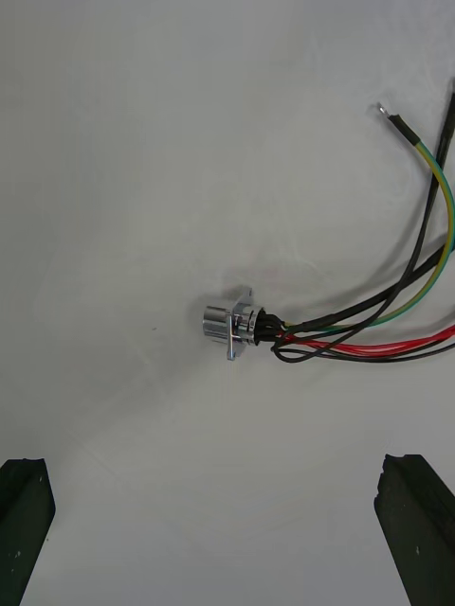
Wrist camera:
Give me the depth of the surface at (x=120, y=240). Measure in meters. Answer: 0.218
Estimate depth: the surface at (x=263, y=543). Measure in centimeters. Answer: 27.6
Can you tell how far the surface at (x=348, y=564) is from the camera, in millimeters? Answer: 273
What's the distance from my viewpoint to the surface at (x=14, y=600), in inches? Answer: 3.2
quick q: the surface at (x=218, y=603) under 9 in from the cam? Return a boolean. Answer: False
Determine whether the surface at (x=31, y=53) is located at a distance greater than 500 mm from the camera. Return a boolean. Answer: False
